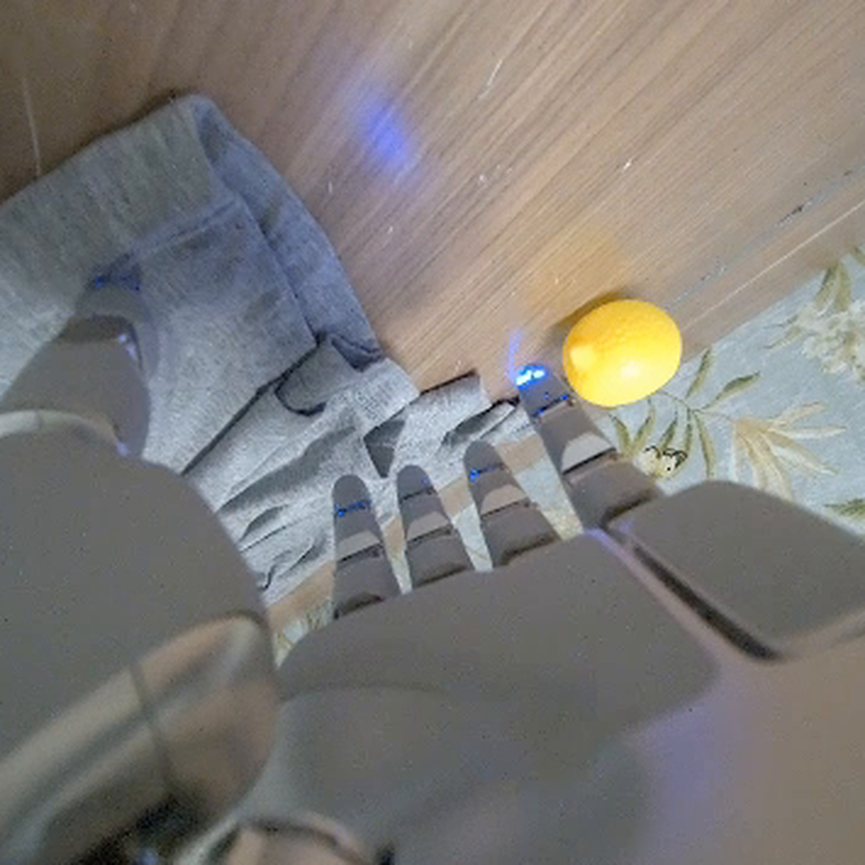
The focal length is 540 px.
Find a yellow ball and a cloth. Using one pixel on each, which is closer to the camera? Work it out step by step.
Yellow ball: pixel (622, 342), depth ~ 30.4 cm
Cloth: pixel (166, 230), depth ~ 12.5 cm
Compare the depths: 12.5 < 30.4
Closer: cloth
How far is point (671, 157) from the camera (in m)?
0.223
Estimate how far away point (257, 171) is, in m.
0.130
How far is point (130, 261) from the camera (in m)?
0.127
